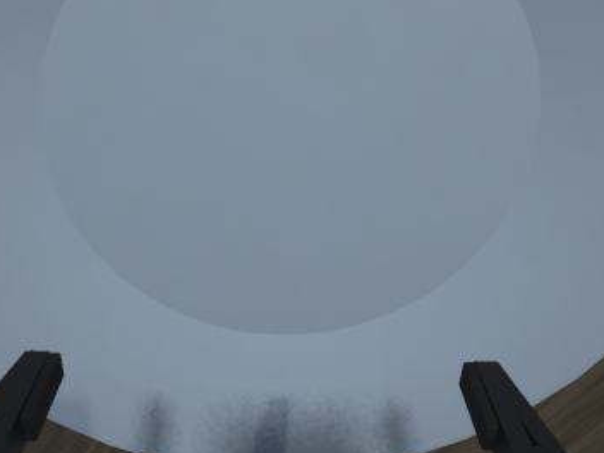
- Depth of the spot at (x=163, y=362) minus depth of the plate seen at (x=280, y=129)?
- It's 38 millimeters deeper.
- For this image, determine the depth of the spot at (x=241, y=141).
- About 189 millimeters from the camera.
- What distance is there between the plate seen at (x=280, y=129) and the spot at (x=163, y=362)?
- Looks like 96 millimeters.
